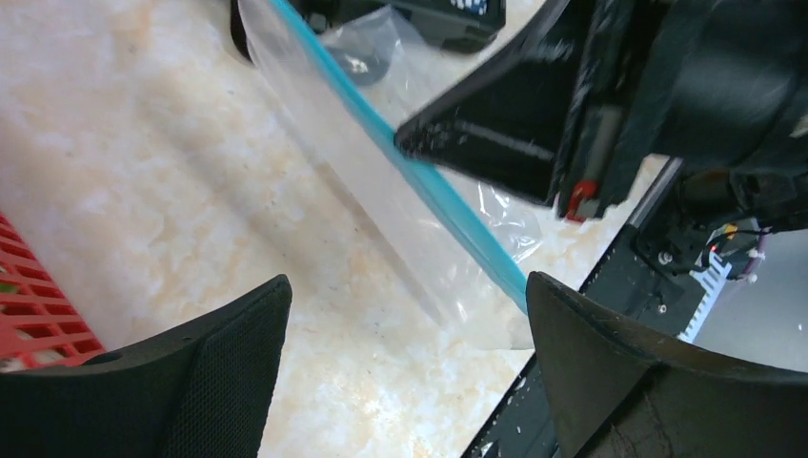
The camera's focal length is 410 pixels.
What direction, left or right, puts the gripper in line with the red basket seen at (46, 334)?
Left
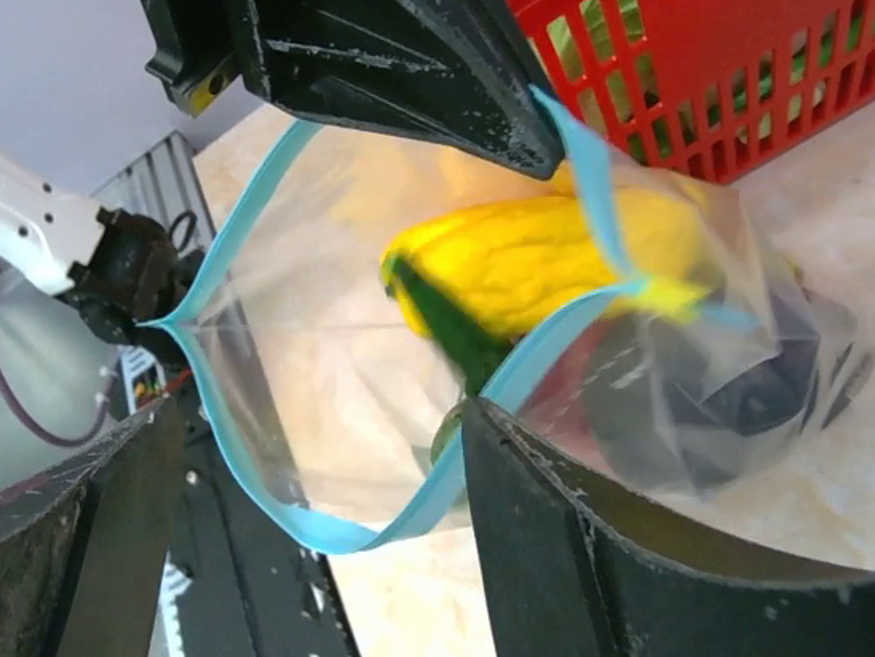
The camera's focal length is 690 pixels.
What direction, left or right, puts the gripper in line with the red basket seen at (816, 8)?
Right
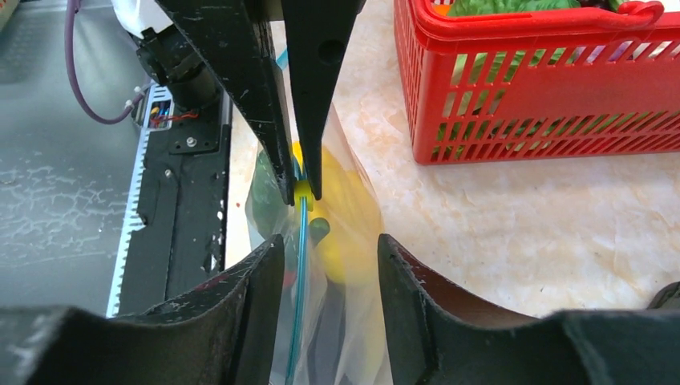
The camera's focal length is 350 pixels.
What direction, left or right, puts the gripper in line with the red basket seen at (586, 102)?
Right
